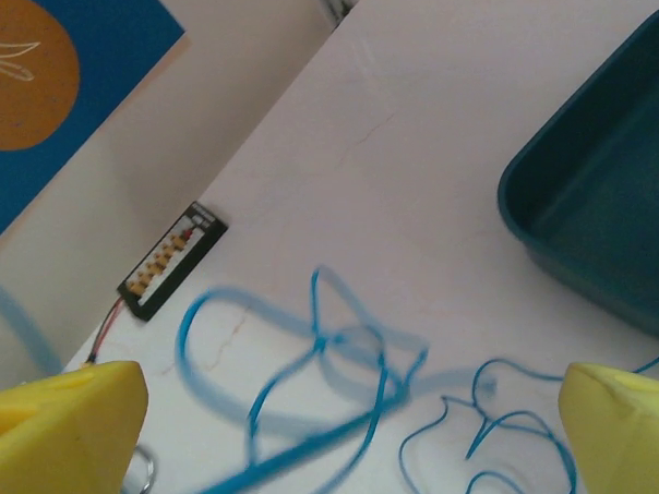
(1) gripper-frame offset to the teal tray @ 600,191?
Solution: right: 19 centimetres, down: 5 centimetres and forward: 24 centimetres
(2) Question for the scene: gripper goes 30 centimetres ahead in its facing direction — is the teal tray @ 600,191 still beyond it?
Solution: no
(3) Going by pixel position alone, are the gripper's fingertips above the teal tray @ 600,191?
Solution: no
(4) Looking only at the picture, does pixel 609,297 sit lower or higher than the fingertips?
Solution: higher
